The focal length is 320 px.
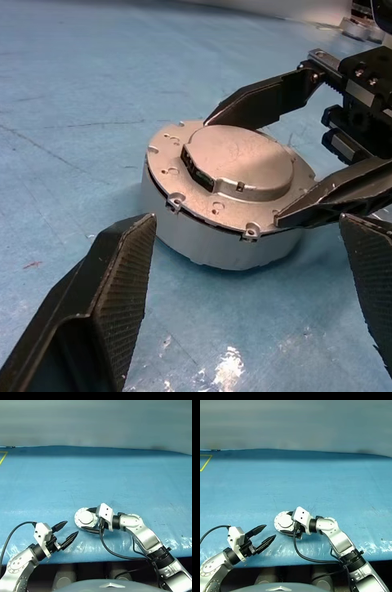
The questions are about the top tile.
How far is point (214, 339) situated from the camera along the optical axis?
0.14 m

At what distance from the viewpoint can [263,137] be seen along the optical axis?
0.607ft

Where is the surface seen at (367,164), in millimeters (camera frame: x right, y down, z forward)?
(82, -15, 148)

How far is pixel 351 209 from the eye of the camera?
0.485 feet

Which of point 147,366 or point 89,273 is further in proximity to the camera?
point 147,366

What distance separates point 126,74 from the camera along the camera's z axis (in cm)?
32.7

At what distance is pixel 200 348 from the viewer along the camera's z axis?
0.434ft

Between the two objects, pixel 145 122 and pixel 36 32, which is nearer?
pixel 145 122

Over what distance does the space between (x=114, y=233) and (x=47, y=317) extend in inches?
1.02

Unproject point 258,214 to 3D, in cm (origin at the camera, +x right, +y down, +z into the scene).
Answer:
(2.9, 0.9, 15.0)

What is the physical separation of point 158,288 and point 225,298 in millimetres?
31

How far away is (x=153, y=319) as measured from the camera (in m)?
0.14

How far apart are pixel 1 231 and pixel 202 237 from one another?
9.4cm

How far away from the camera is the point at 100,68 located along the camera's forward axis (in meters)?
0.32

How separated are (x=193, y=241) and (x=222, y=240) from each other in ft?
0.05

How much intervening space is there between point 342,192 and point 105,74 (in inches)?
10.03

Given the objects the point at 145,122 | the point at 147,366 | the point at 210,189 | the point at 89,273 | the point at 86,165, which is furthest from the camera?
the point at 145,122

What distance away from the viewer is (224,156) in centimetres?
16.5

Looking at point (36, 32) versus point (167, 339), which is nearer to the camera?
point (167, 339)

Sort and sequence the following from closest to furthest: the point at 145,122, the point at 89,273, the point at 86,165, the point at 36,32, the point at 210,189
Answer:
the point at 89,273 < the point at 210,189 < the point at 86,165 < the point at 145,122 < the point at 36,32

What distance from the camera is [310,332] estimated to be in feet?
0.48

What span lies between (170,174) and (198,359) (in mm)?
84

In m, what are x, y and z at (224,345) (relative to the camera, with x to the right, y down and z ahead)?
(0.012, 0.063, 0.135)
